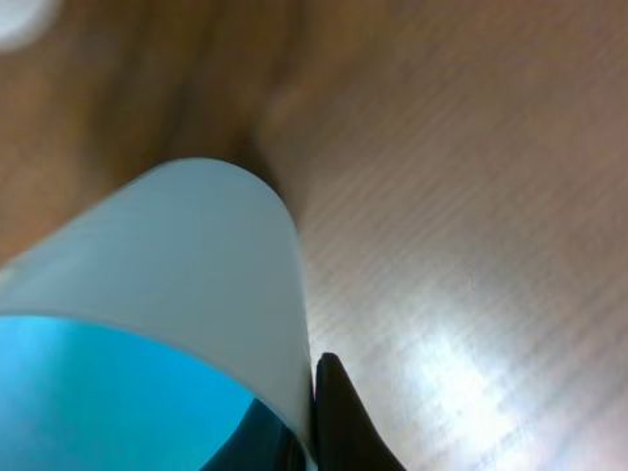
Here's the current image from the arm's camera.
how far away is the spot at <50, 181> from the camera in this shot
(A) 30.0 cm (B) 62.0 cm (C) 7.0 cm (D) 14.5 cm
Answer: (D) 14.5 cm
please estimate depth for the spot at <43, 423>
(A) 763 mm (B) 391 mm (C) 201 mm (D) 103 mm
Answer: (D) 103 mm
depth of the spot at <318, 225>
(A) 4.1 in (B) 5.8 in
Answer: (B) 5.8 in
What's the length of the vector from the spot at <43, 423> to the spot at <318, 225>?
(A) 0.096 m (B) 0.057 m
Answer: (A) 0.096 m
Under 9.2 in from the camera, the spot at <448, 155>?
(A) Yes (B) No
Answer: (A) Yes
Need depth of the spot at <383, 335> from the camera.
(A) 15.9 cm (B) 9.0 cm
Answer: (A) 15.9 cm
